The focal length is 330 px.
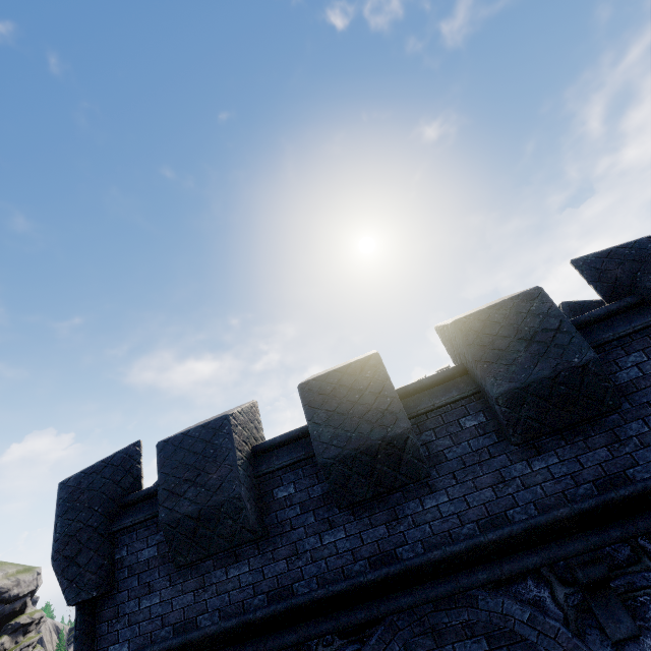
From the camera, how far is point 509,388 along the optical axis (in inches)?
166

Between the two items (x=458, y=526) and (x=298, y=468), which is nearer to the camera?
(x=458, y=526)

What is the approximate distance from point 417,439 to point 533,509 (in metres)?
1.55

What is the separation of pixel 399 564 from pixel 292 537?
1505 millimetres

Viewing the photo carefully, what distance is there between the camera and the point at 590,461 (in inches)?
161

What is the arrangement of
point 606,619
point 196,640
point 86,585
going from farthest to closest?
1. point 86,585
2. point 196,640
3. point 606,619

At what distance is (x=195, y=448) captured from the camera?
508 centimetres

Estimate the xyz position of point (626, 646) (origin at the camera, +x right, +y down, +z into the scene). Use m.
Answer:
(3.41, 3.64, 3.70)

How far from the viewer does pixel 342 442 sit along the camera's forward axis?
449 cm

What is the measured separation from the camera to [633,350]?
4.43 meters

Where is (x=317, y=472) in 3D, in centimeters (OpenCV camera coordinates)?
(-12, 222, 493)

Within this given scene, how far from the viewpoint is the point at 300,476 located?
497 centimetres

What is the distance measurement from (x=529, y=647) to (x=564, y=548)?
2.04 metres

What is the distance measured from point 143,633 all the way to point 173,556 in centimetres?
118

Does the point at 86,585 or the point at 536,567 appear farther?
the point at 86,585

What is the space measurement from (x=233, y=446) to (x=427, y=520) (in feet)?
9.58

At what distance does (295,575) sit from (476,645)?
9.61 ft

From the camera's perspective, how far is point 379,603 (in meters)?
4.15

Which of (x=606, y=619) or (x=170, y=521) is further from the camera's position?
(x=170, y=521)

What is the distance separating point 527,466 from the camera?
4.23 m

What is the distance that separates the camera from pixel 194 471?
493 cm

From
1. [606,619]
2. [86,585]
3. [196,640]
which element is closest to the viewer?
[606,619]

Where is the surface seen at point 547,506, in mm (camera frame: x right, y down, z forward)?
(2742, 2227, 4016)
